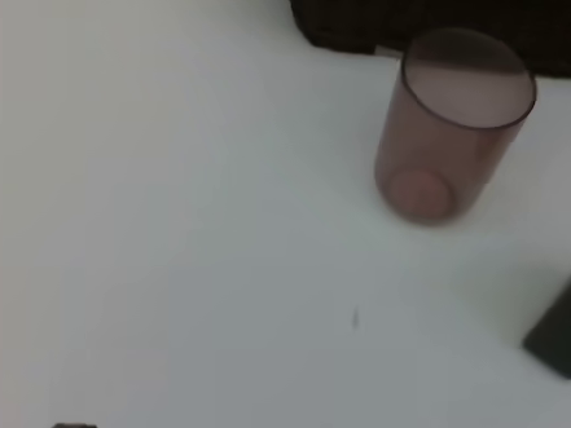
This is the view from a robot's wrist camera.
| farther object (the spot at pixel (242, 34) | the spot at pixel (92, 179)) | spot at pixel (242, 34) |
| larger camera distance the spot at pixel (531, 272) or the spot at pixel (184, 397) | spot at pixel (531, 272) |
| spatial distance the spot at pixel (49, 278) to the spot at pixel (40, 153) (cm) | 8 |
